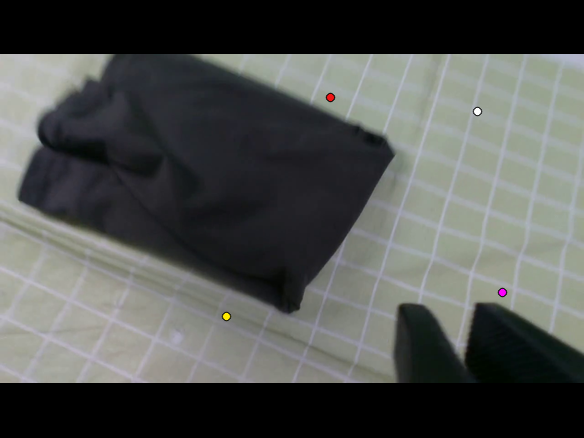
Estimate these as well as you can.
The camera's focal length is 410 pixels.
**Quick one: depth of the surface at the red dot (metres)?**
approximately 0.522 metres

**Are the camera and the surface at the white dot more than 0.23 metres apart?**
yes

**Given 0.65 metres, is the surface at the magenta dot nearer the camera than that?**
yes

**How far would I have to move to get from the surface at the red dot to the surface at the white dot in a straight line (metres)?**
approximately 0.191 metres

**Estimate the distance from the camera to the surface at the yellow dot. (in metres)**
approximately 0.432 metres

